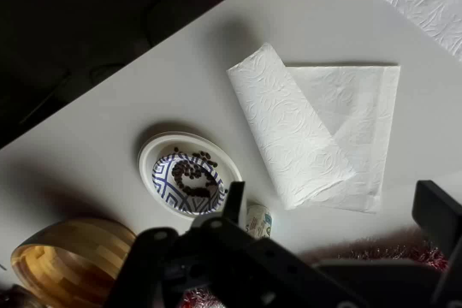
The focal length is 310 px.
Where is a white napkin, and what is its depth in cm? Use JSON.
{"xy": [318, 109], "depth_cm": 51.2}
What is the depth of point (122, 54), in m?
1.45
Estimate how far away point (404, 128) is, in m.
0.50
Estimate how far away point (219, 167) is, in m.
0.62
